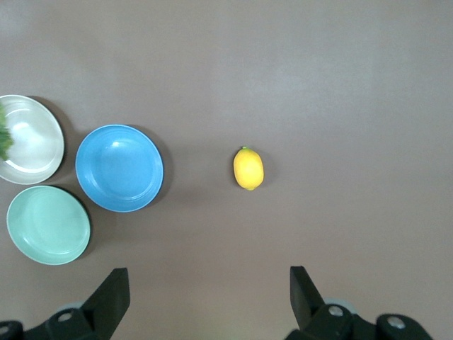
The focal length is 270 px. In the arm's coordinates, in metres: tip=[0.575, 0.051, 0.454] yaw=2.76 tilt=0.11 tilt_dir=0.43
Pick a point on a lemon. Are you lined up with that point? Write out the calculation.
Lemon: pixel (248, 163)
Going straight down, the gripper lands at: (235, 162)
Error right in the picture ≈ 0.026 m
Error up in the picture ≈ 0.001 m
Picture right, in the arm's axes = (cos(yaw), sin(yaw)) = (cos(2.76), sin(2.76)) = (-0.928, 0.372)
Picture up, in the arm's axes = (-sin(yaw), cos(yaw)) = (-0.372, -0.928)
Move = error right * picture right + error up * picture up = 0.026 * (-0.928, 0.372) + 0.001 * (-0.372, -0.928) = (-0.025, 0.009) m
Target = tip + move = (0.575, 0.051) + (-0.025, 0.009) = (0.550, 0.060) m
Length of the move = sqrt((-0.025)^2 + 0.009^2) = 0.027 m
Lined up (within 0.02 m)? 0.027 >= 0.02, so no
